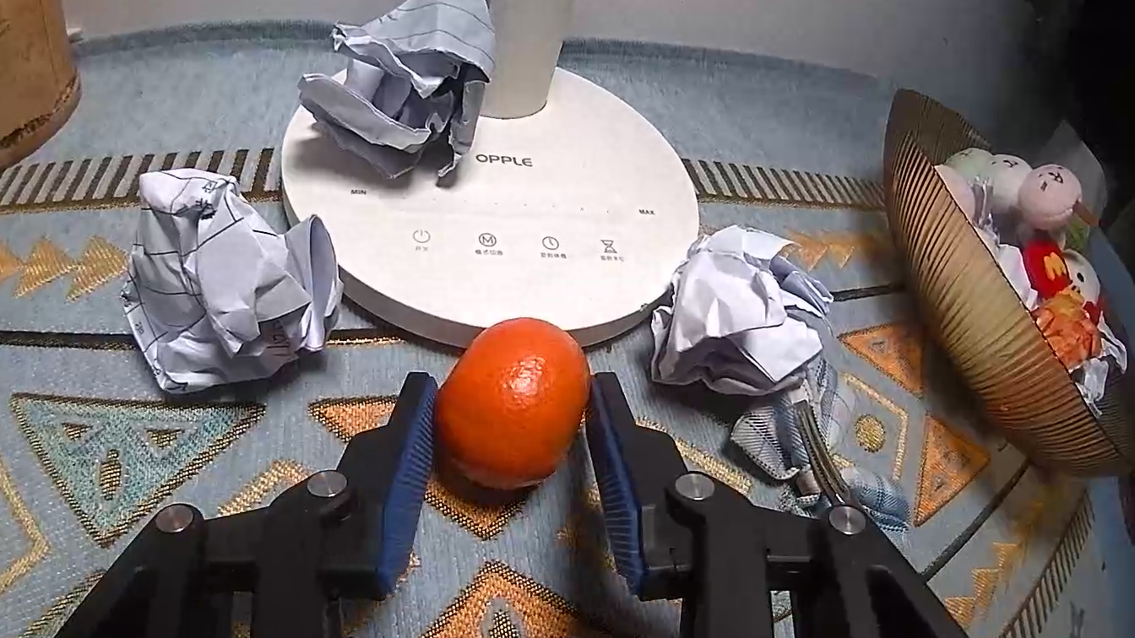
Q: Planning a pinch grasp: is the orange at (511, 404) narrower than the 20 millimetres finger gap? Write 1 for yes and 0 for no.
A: 0
